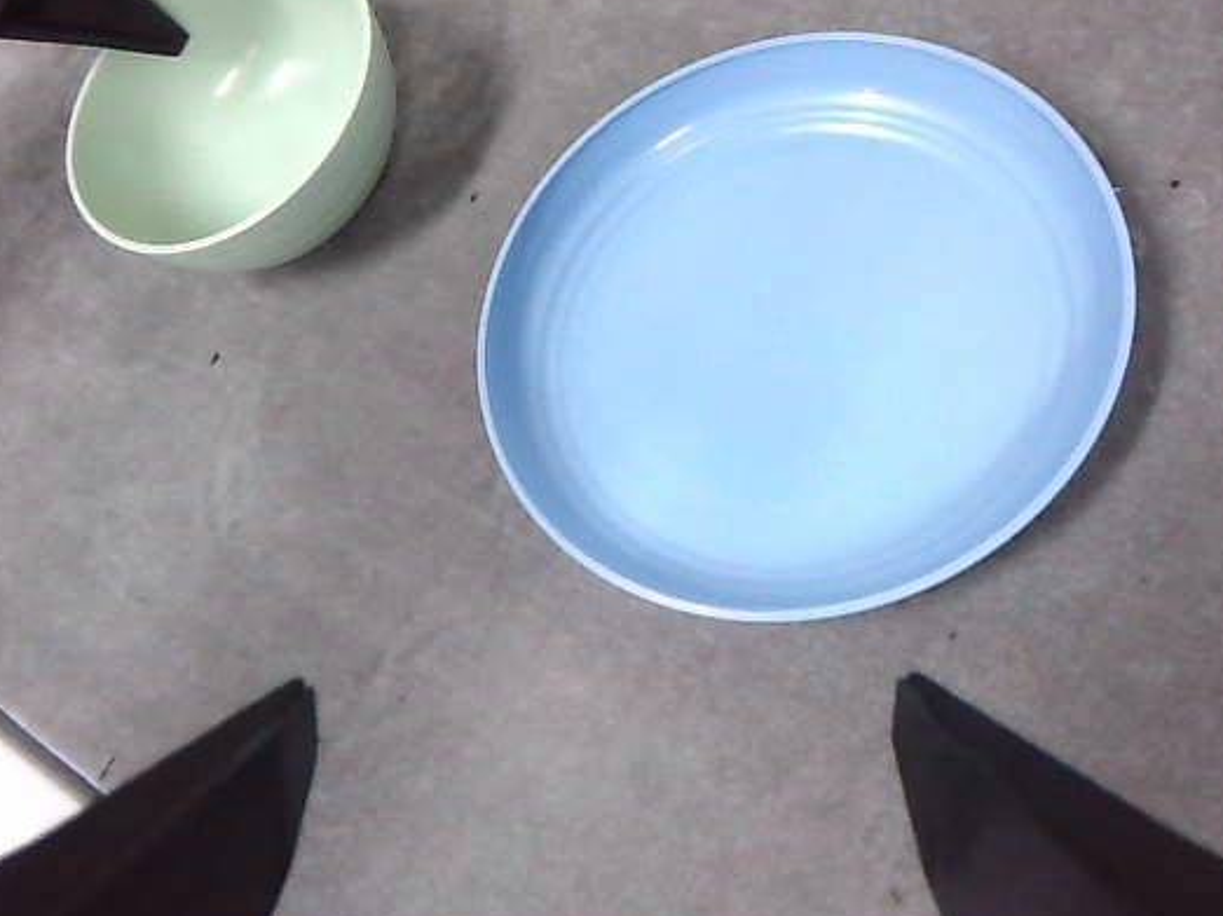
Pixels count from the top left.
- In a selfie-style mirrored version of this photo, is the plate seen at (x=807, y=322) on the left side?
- Yes.
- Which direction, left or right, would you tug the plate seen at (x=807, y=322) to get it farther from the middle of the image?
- Right.
